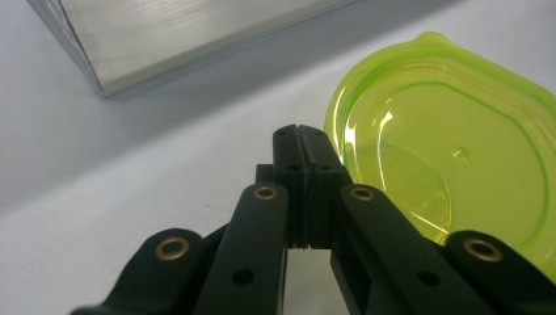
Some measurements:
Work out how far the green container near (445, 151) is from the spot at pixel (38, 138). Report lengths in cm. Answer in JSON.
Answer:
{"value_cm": 23.5}
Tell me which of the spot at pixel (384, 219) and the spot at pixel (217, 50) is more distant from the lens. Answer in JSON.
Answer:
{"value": "spot at pixel (217, 50)"}
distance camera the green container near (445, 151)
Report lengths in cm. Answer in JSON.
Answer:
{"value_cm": 17.1}
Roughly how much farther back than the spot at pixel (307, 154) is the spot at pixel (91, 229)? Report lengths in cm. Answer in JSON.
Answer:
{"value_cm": 3.9}
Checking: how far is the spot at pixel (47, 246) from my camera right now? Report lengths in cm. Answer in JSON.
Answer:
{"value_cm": 13.4}
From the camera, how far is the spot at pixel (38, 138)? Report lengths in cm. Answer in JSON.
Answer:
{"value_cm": 15.7}
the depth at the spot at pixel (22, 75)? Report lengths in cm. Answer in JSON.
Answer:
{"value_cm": 17.5}
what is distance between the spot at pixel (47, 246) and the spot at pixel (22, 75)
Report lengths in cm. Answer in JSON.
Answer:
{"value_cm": 11.3}
